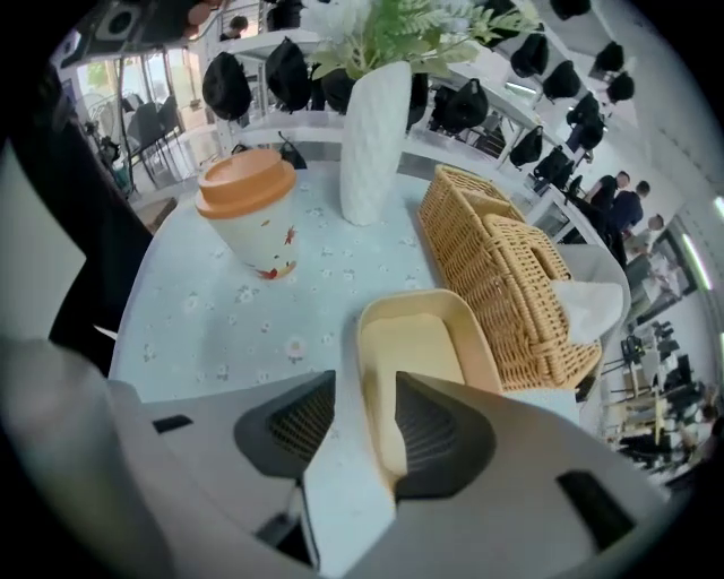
### How far is it from the spot at <236, 352> over to the container at <422, 345> in cm?
Approximately 20.1 centimetres

### The spot at <498, 178> vs the spot at <236, 352>, which is nearer the lens?
The spot at <236, 352>

### How far would I have to move to get from the spot at <355, 269> to the spot at <490, 361> in a straight line in cm?
Approximately 18.0 centimetres

### What's the z-distance of the container at <422, 345> from the camera in cm?
Approximately 18.0 centimetres

